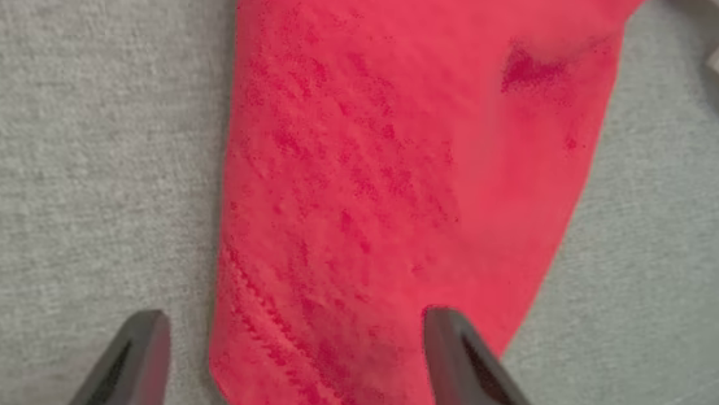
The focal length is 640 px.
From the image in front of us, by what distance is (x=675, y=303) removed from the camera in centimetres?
21.3

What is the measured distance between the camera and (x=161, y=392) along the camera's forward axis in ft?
0.304

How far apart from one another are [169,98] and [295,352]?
0.215 ft

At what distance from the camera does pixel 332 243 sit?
12.7cm

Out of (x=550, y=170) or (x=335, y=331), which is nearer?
(x=335, y=331)

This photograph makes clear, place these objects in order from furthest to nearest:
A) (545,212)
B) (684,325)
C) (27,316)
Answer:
1. (684,325)
2. (545,212)
3. (27,316)

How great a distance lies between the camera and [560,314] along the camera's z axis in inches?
7.25

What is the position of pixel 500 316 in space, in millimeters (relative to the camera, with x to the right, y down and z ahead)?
(34, 27, 153)

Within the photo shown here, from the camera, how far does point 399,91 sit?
0.437 ft

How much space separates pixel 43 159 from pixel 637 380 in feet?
0.584

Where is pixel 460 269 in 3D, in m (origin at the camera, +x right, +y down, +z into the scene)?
(0.022, 0.015, 0.142)

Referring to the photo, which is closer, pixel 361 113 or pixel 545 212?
pixel 361 113

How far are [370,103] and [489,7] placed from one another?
45 mm

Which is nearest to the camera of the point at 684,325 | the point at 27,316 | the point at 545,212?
the point at 27,316

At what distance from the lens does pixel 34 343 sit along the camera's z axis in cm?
11.7

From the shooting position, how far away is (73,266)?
0.126 m

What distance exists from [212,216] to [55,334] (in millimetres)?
42

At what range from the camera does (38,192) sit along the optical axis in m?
0.126

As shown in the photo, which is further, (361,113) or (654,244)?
(654,244)

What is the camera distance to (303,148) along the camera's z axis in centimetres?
13.1

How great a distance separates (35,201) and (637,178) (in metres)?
0.183

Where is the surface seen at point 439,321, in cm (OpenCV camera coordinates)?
(1.2, 1.9, 9.9)
